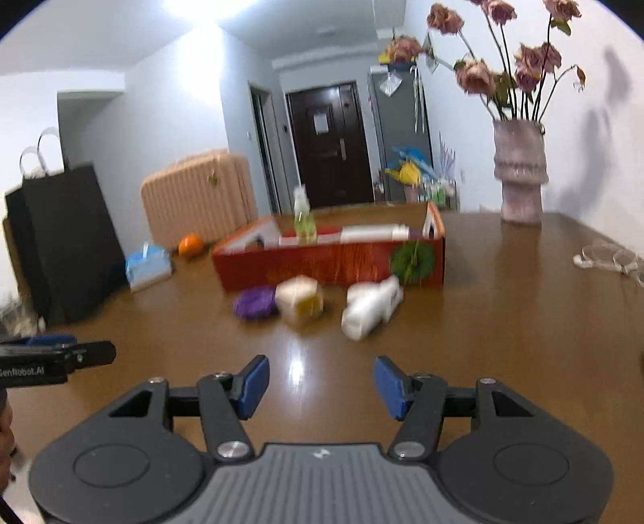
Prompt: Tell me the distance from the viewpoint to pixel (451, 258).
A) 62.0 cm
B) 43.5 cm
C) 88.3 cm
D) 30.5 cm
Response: B)

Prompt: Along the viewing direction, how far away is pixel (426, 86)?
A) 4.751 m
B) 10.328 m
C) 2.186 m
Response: C)

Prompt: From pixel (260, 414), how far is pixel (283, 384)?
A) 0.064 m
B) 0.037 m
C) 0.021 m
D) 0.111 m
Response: B)

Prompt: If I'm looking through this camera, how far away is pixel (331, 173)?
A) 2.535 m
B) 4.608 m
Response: B)

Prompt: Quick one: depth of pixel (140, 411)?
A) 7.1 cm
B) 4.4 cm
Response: A)

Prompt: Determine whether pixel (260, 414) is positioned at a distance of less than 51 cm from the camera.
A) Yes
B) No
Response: A)

